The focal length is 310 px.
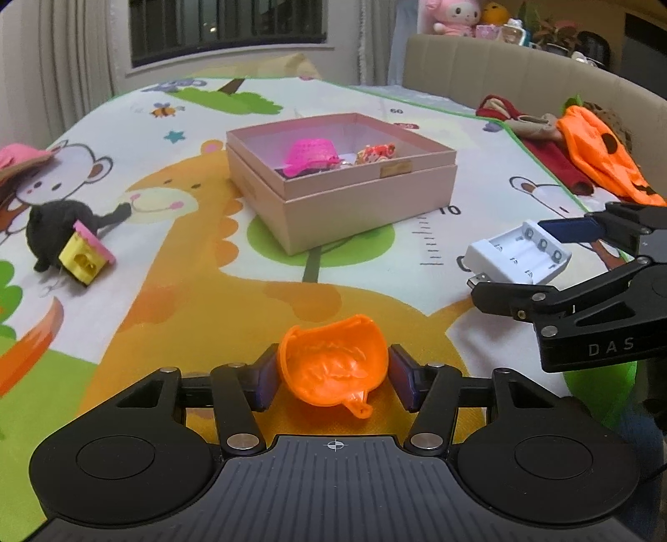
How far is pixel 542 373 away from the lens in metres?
0.16

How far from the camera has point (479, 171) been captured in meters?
0.43

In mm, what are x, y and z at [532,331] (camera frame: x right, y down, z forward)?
(140, 40, 186)

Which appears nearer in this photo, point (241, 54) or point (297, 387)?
point (297, 387)

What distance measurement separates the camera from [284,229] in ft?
0.80

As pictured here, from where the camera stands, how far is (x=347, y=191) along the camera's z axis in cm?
24.7

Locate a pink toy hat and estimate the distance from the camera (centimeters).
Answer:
(310,156), 36.3 centimeters

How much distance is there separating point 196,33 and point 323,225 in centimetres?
218.6

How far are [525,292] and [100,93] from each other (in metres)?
2.17

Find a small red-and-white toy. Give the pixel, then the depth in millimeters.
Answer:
(374, 153), 349 millimeters

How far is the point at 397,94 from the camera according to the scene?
3.570 ft

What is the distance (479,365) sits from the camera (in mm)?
169

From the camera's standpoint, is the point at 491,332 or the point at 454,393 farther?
the point at 491,332

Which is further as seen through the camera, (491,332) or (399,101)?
(399,101)

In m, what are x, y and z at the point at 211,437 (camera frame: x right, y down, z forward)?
(-0.059, 0.078, 0.127)

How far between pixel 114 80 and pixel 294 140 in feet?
6.07

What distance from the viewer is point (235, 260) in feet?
0.82

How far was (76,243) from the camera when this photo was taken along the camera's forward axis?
202 millimetres

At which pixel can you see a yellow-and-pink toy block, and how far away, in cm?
[86,254], 20.7 cm

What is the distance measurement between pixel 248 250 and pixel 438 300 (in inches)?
6.32
